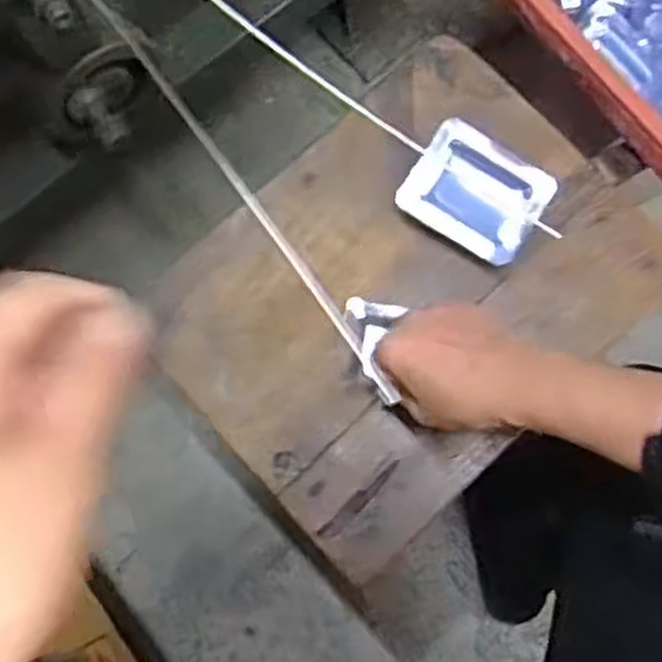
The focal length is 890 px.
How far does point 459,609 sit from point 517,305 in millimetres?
547

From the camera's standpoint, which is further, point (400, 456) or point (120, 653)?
point (120, 653)

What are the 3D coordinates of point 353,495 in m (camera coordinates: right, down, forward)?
(0.016, 0.109, 0.604)

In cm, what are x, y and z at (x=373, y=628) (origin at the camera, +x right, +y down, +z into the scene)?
(5.0, 33.6, 102.3)

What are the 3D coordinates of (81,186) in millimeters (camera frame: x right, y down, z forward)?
(-312, -183, 1151)

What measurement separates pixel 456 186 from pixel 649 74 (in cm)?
36.1

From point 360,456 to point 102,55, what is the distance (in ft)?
1.533

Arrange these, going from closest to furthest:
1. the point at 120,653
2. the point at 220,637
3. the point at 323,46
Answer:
1. the point at 120,653
2. the point at 220,637
3. the point at 323,46

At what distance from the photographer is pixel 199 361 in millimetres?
638

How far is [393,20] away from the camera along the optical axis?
1120mm

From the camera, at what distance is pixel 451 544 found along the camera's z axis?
1045 millimetres

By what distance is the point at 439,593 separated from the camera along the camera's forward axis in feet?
3.421

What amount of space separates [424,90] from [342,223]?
0.392 feet

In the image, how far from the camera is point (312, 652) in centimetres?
102.7

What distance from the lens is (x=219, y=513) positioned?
1.043 m

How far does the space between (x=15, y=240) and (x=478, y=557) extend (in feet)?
2.318

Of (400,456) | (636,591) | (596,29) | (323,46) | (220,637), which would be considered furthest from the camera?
(323,46)

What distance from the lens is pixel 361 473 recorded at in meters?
0.606

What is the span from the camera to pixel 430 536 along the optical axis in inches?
41.03

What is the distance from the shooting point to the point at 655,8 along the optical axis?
34.41 inches

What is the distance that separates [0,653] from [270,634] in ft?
2.824

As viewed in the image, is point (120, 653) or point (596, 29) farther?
point (596, 29)

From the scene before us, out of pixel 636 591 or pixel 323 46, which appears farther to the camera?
pixel 323 46
